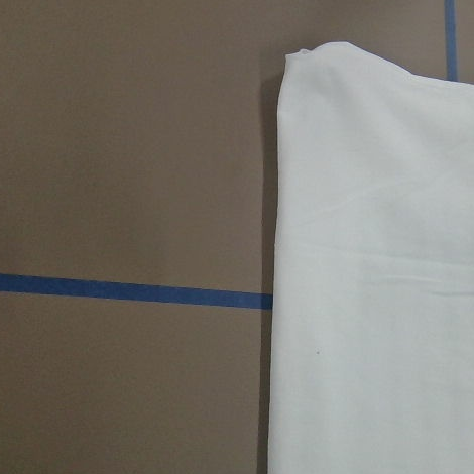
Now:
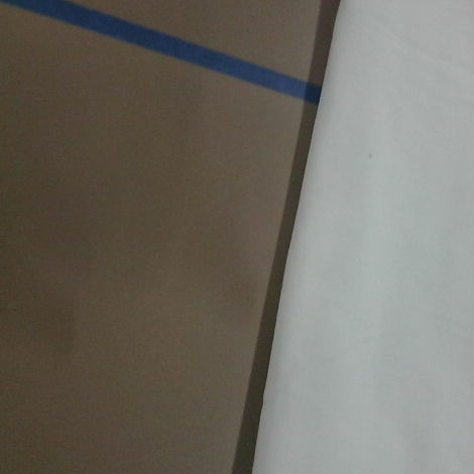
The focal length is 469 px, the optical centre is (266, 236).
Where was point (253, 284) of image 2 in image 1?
out of view
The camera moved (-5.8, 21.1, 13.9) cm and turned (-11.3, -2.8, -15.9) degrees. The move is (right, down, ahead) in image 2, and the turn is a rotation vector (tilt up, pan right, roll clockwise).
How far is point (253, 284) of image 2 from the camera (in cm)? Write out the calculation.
In image 1: out of view, so can't triangulate
Estimated depth ≈ 18.5 cm
